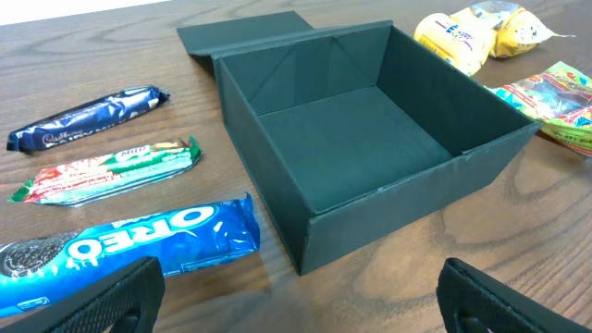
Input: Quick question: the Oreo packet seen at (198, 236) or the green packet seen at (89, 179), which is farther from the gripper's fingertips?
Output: green packet
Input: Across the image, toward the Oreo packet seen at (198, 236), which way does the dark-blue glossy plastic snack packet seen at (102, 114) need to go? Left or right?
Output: right
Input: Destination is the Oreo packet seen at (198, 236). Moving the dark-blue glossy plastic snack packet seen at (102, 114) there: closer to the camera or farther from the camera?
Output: closer
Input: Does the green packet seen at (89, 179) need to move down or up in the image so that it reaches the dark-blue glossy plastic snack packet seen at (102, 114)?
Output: up
